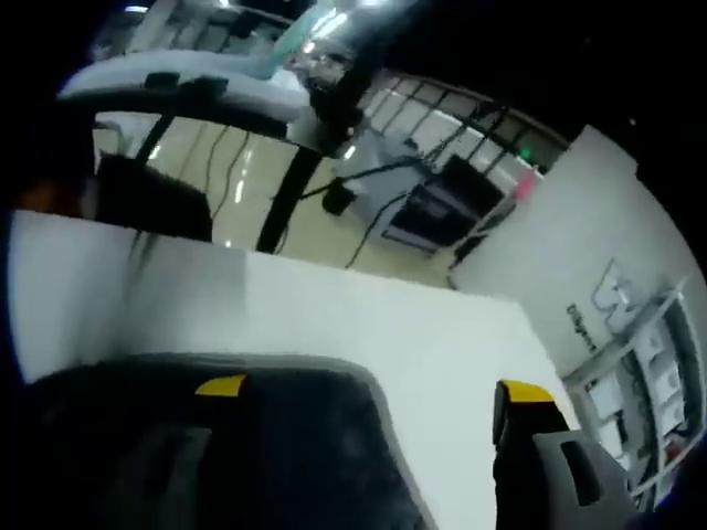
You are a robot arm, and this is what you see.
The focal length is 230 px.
Estimate how far from the lens the point at (368, 192) is.
2.00 m
Which of the point at (397, 265) and the point at (391, 115) is at the greater distance from the camera?
the point at (391, 115)
how far is the point at (397, 265) from the point at (470, 98) in real life
3.63 m
Q: distance between the point at (391, 115) and the point at (513, 287)?
4.54 m
I want to know how far the point at (559, 247) is from the camera.
1.71 m
